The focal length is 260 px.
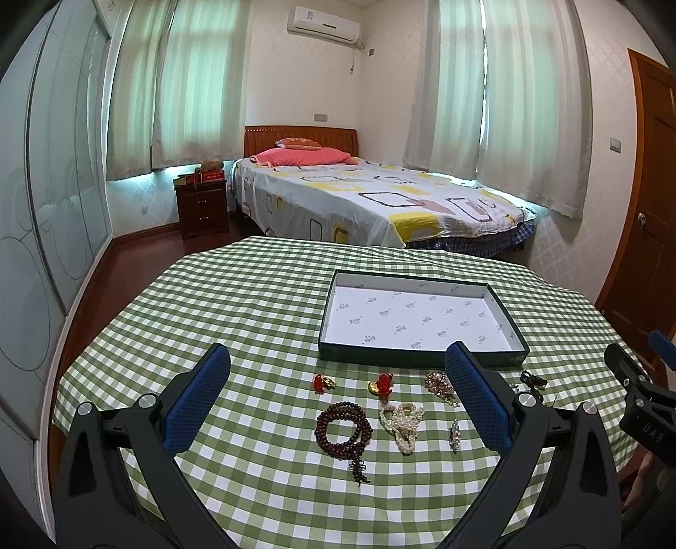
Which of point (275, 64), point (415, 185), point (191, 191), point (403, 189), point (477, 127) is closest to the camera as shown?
point (403, 189)

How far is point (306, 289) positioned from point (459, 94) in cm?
207.9

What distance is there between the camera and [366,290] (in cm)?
51.7

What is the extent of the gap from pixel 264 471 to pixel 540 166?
199.5 centimetres

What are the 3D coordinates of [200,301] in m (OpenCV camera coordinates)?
(-0.264, 0.055, 0.446)

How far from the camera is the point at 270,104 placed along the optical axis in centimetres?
220.5

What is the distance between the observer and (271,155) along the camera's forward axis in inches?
82.46

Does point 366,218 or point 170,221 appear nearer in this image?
point 366,218

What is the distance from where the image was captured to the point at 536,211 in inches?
56.18

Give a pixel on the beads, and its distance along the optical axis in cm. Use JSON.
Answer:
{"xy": [343, 429], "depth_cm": 25.5}

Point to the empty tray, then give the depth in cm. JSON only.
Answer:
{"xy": [423, 355], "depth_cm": 32.5}

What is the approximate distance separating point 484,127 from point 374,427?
7.041ft

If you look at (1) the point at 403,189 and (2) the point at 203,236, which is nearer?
(1) the point at 403,189

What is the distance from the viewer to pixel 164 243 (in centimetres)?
190.5

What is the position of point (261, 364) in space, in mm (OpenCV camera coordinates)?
(-107, 127, 334)

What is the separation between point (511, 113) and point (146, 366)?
2209 mm

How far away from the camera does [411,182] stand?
1.535m

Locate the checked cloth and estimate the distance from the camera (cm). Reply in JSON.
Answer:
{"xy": [262, 321], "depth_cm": 41.6}

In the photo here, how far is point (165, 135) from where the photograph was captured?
165.9 centimetres

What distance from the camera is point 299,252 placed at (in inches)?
25.50
